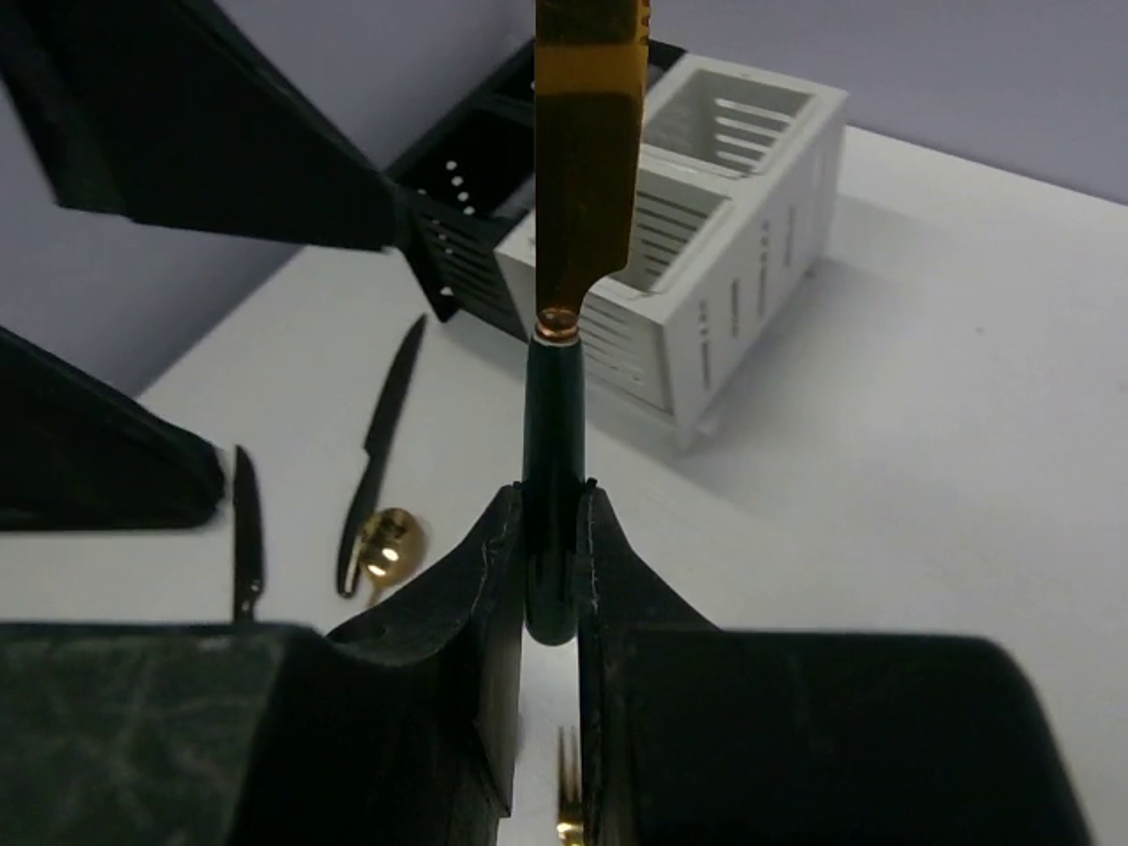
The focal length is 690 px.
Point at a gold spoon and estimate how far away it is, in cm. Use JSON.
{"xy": [393, 538], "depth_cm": 41.1}
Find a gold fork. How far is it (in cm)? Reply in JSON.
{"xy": [570, 811], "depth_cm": 33.6}
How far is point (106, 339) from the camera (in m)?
0.545
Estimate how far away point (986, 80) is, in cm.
46.6
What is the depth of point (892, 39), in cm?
48.5
